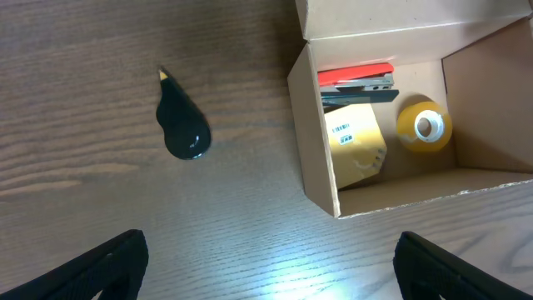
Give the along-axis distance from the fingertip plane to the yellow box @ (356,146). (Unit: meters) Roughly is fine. I'd say 0.19 meters.
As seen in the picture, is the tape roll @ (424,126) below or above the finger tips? In the picture, the tape roll @ (424,126) is above the finger tips.
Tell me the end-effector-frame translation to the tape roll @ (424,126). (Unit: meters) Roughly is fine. You'd move 0.17 meters right, 0.04 meters down and 0.21 meters forward.
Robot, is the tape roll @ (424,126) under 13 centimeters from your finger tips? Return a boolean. False
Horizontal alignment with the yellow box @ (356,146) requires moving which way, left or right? My answer: right.
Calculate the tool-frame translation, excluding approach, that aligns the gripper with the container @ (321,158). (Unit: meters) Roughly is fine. The in-plane displacement from the gripper axis to the container @ (321,158) amounts to 0.04 meters right and 0.03 meters down.
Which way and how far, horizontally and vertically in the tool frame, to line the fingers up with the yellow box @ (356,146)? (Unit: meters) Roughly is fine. It's 0.09 meters right and 0.05 meters down.
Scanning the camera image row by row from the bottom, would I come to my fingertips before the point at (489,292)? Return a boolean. False.
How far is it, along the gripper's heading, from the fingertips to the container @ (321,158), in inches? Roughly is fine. 5 inches.
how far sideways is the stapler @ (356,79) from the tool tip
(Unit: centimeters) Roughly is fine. Just about 9 centimeters right.
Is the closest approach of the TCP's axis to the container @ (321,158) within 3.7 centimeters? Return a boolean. False
